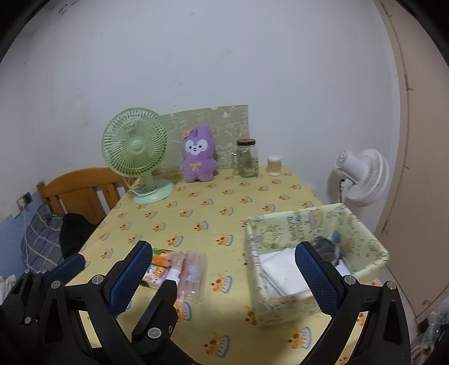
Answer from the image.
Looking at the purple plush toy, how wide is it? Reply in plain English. About 12.2 cm across.
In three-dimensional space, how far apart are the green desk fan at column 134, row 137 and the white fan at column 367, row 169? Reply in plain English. They're about 92.0 cm apart.
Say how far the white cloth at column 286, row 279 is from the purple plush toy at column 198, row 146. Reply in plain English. It comes to 55.7 cm.
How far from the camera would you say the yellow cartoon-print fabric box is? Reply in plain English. Roughly 28.8 cm.
